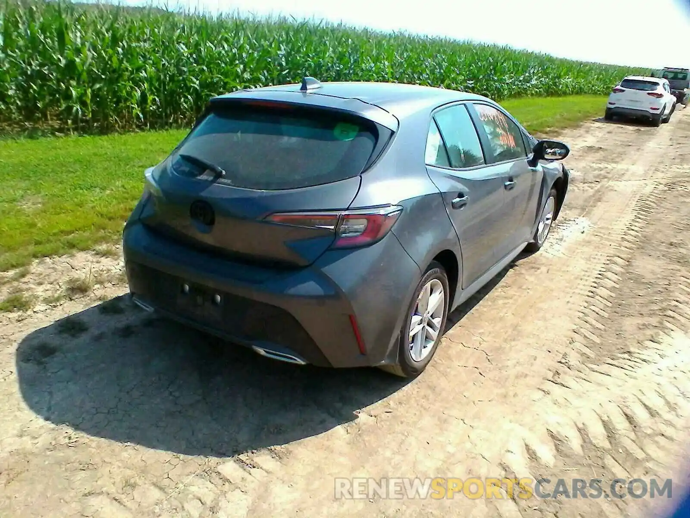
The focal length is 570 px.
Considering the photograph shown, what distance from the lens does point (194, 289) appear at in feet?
10.3

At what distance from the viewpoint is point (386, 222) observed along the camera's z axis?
303cm

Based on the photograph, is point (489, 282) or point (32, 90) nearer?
point (489, 282)

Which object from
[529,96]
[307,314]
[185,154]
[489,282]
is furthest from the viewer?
[529,96]

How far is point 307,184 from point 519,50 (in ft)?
98.5

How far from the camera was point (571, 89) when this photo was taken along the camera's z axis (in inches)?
1238

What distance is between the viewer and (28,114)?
9484mm

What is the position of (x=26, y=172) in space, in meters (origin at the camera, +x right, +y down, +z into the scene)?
(-3.78, -1.03, 6.79)

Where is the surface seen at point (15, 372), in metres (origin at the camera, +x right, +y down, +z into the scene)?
(-1.94, 0.66, 3.36)

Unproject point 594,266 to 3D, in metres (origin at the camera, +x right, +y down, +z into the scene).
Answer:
(2.48, 0.07, 5.68)

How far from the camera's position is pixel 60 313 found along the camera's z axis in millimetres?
4012

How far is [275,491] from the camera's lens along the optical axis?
2660 mm

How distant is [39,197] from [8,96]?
13.6 ft

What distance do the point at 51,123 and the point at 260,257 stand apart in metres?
8.40

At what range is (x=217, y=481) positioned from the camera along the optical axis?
2.68 metres

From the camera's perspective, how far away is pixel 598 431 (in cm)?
326

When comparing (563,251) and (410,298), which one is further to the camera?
(563,251)

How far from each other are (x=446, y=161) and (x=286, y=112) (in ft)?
3.61

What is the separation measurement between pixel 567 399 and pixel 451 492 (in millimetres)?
1185

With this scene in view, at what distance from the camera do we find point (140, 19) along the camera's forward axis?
11125mm

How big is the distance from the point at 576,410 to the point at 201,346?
2374 mm

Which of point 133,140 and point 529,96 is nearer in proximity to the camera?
point 133,140

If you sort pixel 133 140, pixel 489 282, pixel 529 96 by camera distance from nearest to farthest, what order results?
pixel 489 282 < pixel 133 140 < pixel 529 96
